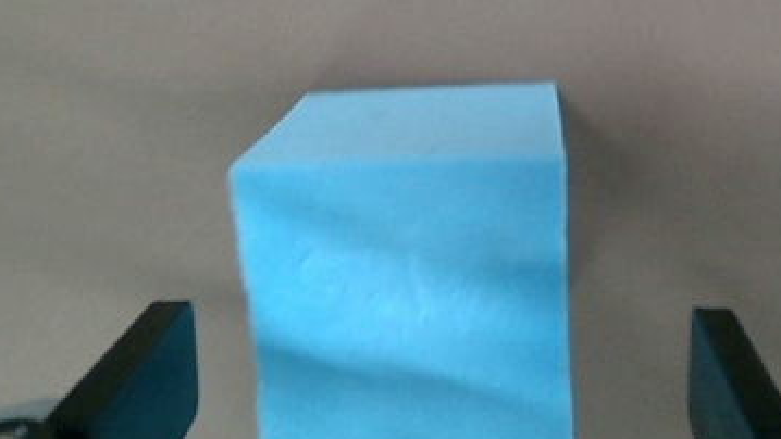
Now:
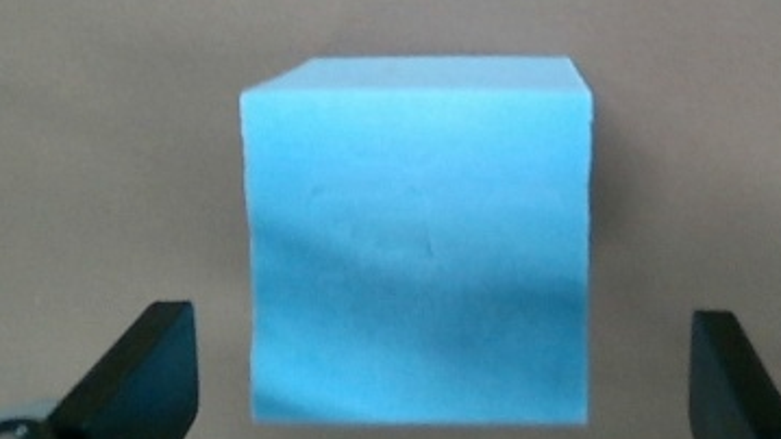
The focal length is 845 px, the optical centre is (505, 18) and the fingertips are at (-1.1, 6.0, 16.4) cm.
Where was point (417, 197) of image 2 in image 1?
[402, 257]
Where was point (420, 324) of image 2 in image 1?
[411, 374]
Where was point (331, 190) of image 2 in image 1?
[321, 253]
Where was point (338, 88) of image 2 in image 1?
[323, 154]
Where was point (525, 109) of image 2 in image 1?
[502, 172]
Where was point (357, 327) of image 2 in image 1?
[352, 379]
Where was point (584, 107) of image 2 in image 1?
[558, 169]
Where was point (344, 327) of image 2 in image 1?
[340, 379]
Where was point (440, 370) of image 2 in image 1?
[431, 415]
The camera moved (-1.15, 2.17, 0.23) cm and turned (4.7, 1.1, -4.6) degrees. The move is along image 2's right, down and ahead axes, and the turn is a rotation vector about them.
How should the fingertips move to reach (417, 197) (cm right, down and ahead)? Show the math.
In image 1: (402, 257)
Lens distortion: small
Corrected for the turn = (402, 257) rotated by (-4.7, -1.1, 4.6) degrees = (360, 324)
Disparity in y = 324 − 197 = 127 px
Pixels from centre = 324 − 18 = 306 px
Depth = (focal length × move down − pixels from centre × move ahead) ÷ disparity = (845 × 2.17 − 306 × 0.23) ÷ 127 = (1833.65 − 70.38) ÷ 127 = 1763.27 ÷ 127 = 13.9 cm
Right of the camera = (x − centre x) × depth ÷ focal length = (417 − 505) × 13.9 ÷ 845 = -1.4 cm
Down from the camera = (y − centre y) × depth ÷ focal length = (197 − 18) × 13.9 ÷ 845 = 2.9 cm
From the fingertips = (right, down, depth) − fingertips = (-1.4, 2.9, 13.9) − (-1.1, 6.0, 16.4) = (-0.3, -3.1, -2.5) cm
If I closed now, would that point be between the fingertips? no
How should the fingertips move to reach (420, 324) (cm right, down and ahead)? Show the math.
In image 1: (411, 374)
Lens distortion: small
Corrected for the turn = (411, 374) rotated by (-4.7, -1.1, 4.6) degrees = (358, 450)
Disparity in y = 450 − 324 = 126 px
Pixels from centre = 450 − 18 = 432 px
Depth = (focal length × move down − pixels from centre × move ahead) ÷ disparity = (845 × 2.17 − 432 × 0.23) ÷ 126 = (1833.65 − 99.36) ÷ 126 = 1734.29 ÷ 126 = 13.8 cm
Right of the camera = (x − centre x) × depth ÷ focal length = (420 − 505) × 13.8 ÷ 845 = -1.4 cm
Down from the camera = (y − centre y) × depth ÷ focal length = (324 − 18) × 13.8 ÷ 845 = 5.0 cm
From the fingertips = (right, down, depth) − fingertips = (-1.4, 5.0, 13.8) − (-1.1, 6.0, 16.4) = (-0.3, -1.0, -2.6) cm
If I closed now, would that point be between the fingertips? maybe
